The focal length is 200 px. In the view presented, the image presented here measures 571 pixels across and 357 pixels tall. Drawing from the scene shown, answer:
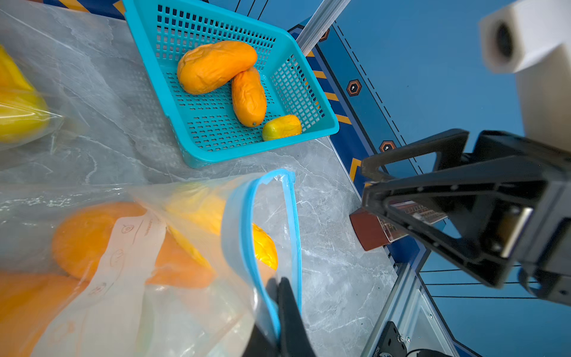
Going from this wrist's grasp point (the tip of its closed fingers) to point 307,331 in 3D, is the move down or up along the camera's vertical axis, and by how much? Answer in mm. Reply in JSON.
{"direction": "down", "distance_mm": 200}

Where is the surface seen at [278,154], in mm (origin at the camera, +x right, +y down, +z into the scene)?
(-2, -43, 461)

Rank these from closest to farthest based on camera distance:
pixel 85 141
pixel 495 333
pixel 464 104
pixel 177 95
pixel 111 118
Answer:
pixel 85 141 < pixel 111 118 < pixel 177 95 < pixel 464 104 < pixel 495 333

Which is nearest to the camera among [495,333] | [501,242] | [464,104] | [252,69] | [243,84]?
[501,242]

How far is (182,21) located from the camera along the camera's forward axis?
0.325 meters

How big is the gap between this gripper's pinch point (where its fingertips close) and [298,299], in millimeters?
58

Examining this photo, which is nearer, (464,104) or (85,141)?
(85,141)

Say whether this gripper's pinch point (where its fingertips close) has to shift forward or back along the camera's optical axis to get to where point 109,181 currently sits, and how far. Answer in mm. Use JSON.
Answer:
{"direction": "forward", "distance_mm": 162}

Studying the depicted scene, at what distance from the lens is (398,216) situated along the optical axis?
5.10 inches

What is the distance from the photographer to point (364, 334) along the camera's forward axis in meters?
0.411

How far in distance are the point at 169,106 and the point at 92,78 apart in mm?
168

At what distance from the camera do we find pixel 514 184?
0.318ft

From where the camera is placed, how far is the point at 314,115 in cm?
48.5

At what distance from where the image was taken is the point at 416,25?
474 mm

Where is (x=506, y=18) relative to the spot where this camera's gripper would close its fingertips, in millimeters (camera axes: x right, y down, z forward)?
(124, -130, 14)

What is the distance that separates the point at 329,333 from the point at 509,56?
41.8 centimetres

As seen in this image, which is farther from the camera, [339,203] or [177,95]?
[339,203]

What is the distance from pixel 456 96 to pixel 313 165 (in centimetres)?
35.4

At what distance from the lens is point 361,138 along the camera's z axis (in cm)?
62.6

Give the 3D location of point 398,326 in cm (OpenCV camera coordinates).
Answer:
(28.7, 34.0, 47.9)

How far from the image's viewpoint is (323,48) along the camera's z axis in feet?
2.113

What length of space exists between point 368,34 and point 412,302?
27.56 inches

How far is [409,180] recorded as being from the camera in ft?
0.399

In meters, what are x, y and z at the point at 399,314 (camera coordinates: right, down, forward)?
(0.300, 0.327, 0.497)

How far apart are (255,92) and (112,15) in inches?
11.18

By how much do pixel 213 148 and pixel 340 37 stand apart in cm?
51.3

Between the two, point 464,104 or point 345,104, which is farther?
point 345,104
